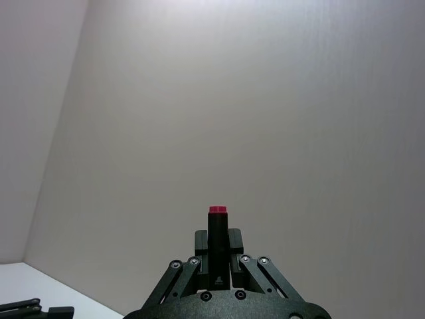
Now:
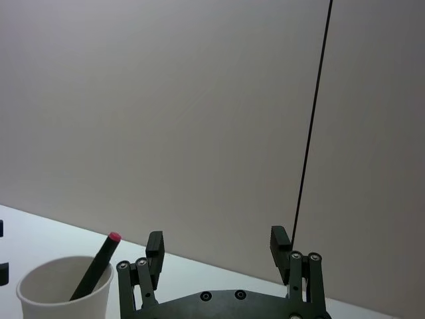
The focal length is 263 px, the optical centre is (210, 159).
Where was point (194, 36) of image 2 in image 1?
[295, 109]
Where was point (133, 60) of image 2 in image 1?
[224, 134]
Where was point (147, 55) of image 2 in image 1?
[241, 129]
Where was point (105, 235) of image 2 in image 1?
out of view
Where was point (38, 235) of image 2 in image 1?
out of view
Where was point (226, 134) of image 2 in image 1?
[338, 218]
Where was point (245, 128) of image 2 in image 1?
[365, 212]
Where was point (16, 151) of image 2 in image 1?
[92, 224]
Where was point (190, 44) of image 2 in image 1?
[290, 117]
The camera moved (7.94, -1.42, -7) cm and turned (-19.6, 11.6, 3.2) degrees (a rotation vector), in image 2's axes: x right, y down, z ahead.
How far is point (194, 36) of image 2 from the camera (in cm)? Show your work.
Same point in image 1: (295, 109)
Lens distortion: small
Without the rotation = (295, 109) rotated by (19.6, -11.6, -3.2) degrees = (240, 6)
Parallax in x = 240 - 194 = 46 px
Pixels from centre = 240 - 210 = 30 px
Depth = (focal length * move right - pixels from centre * move ahead) / parallax = (263 * 7.94 - 30 * (-7)) / 46 = (2088.22 - (-210)) / 46 = 2298.22 / 46 = 50.0 cm
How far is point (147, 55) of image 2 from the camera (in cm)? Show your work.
Same point in image 1: (241, 129)
Lens distortion: small
Without the rotation = (241, 129) rotated by (19.6, -11.6, -3.2) degrees = (183, 30)
Parallax in x = 183 - 147 = 36 px
Pixels from centre = 183 - 210 = -27 px
Depth = (focal length * move right - pixels from centre * move ahead) / parallax = (263 * 7.94 - (-27) * (-7)) / 36 = (2088.22 - 189) / 36 = 1899.22 / 36 = 52.8 cm
